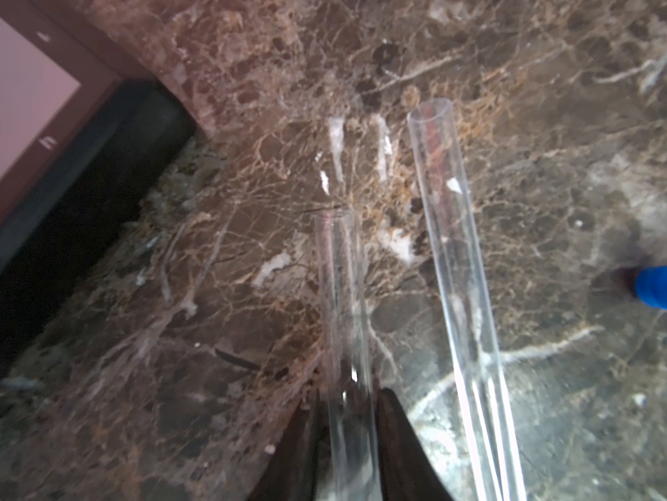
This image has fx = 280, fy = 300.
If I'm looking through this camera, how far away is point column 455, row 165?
10.3 cm
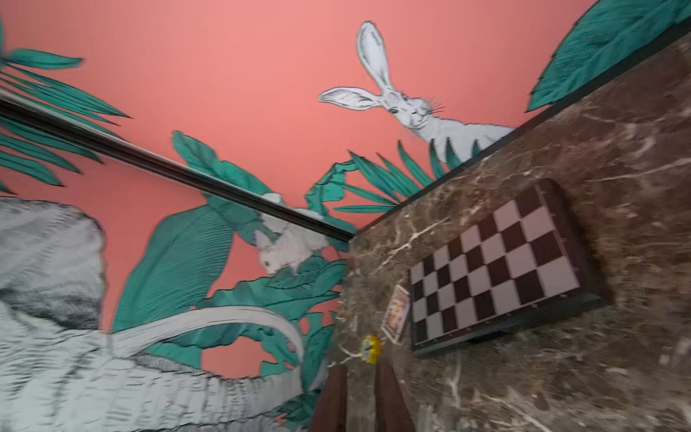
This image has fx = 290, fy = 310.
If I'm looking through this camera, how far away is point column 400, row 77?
44.6 cm
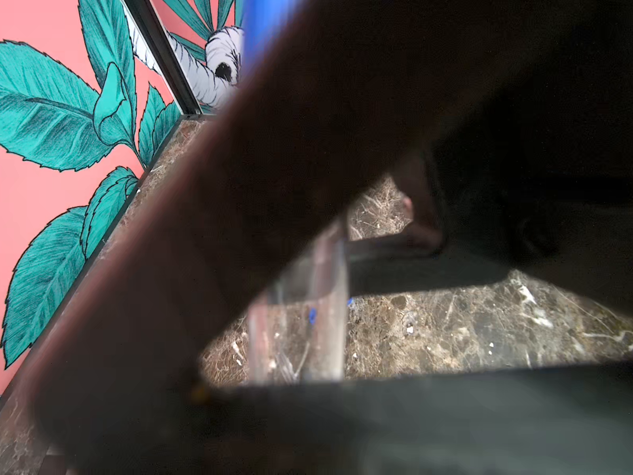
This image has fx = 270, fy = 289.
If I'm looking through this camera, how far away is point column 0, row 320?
31.9 cm
